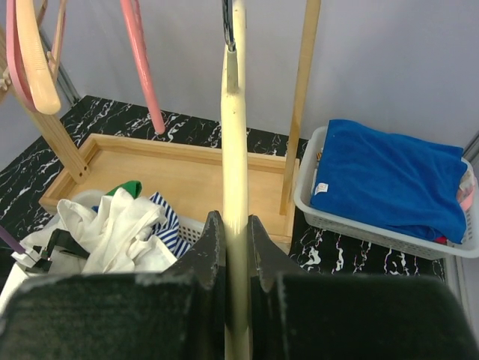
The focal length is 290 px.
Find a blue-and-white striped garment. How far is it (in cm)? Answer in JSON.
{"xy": [167, 232], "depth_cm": 48.1}
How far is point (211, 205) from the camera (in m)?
0.694
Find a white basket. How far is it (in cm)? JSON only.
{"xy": [416, 247], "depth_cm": 56.5}
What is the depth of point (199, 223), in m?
0.548
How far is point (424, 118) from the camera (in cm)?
67.6
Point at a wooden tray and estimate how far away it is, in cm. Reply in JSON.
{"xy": [185, 172], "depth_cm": 75.9}
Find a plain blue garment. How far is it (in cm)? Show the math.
Pixel: (391, 181)
Edge pixels: (320, 163), (455, 196)
Span in the image = sqrt((455 - 320)^2 + (196 - 163)^2) = 139 px
True span: about 27.3 cm
Distance = focal length * true span / span in the image = 290 * 27.3 / 139 = 57.0 cm
